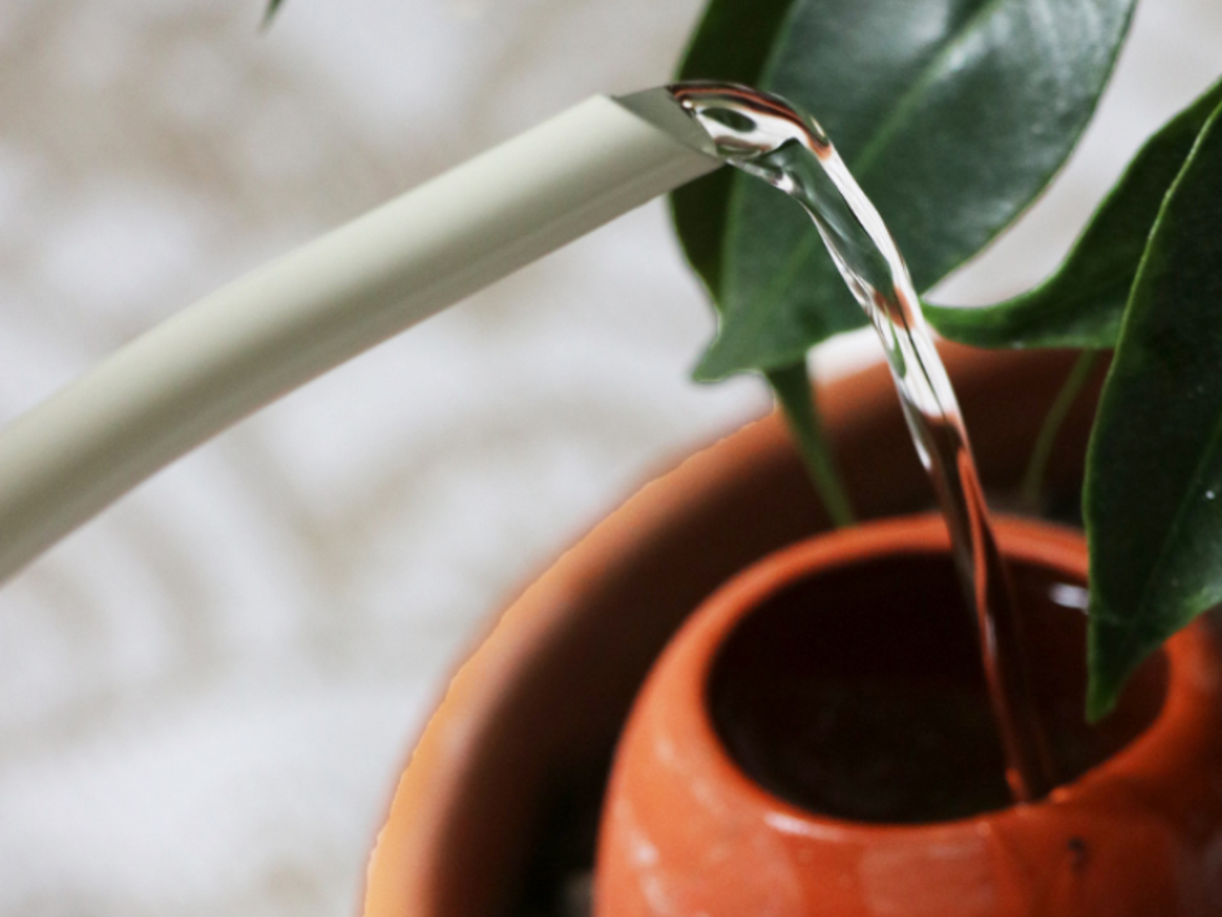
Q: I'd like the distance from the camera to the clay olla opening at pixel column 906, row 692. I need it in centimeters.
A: The distance from the camera to the clay olla opening at pixel column 906, row 692 is 37.9 centimeters.
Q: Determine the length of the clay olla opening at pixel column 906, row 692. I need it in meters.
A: Tip to tip, the clay olla opening at pixel column 906, row 692 measures about 0.054 meters.
